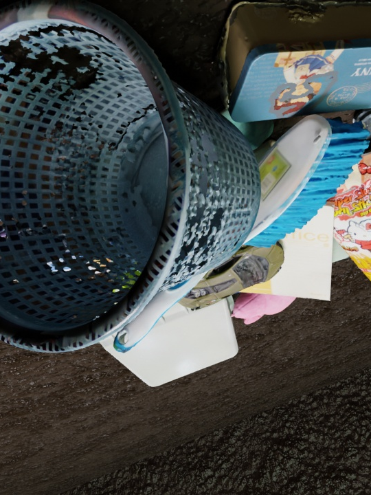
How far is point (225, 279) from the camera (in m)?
0.794
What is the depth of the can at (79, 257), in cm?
70.4
